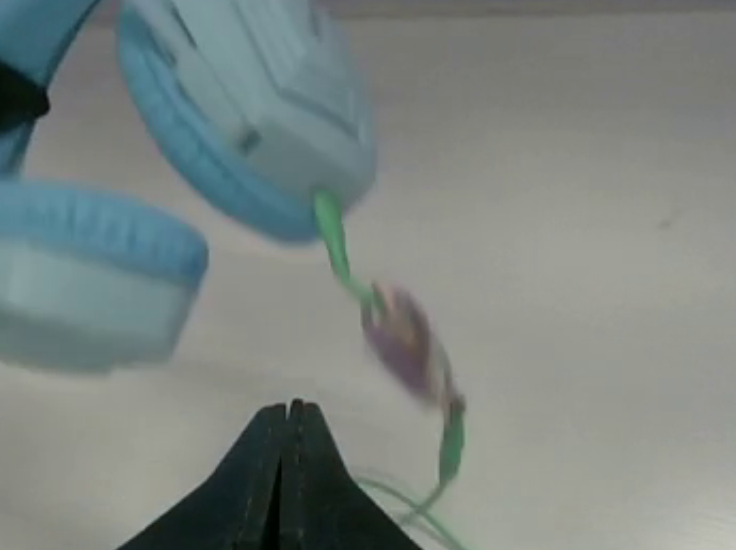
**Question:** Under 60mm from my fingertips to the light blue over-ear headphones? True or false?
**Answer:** false

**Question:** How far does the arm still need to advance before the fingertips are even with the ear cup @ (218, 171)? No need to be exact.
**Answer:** 120mm

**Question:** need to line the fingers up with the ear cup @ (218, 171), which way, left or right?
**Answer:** left

